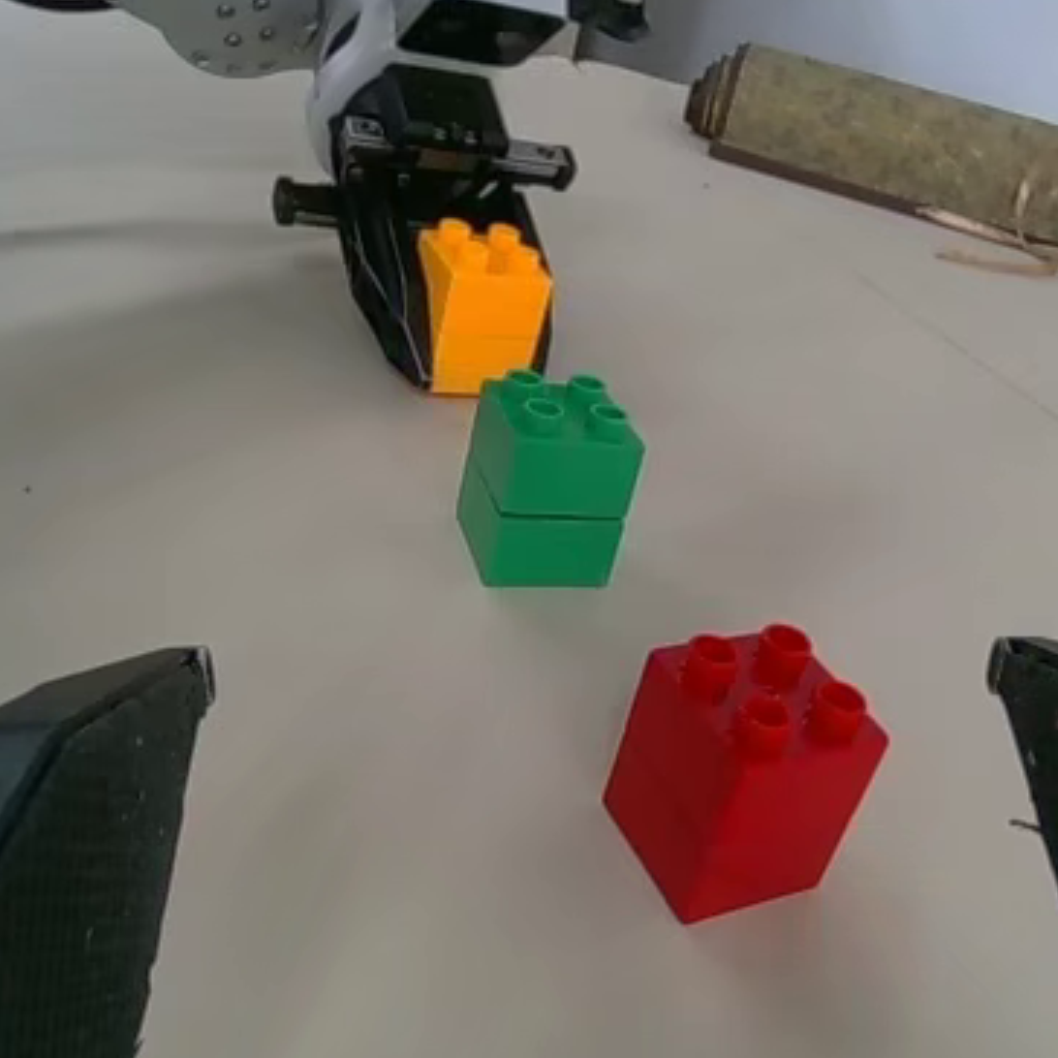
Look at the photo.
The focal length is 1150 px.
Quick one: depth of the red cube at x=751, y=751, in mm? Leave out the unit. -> 178
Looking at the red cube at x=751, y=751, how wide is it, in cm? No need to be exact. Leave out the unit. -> 5
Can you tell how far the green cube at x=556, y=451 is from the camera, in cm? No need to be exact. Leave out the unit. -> 25
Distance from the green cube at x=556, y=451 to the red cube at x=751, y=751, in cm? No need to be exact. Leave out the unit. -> 9
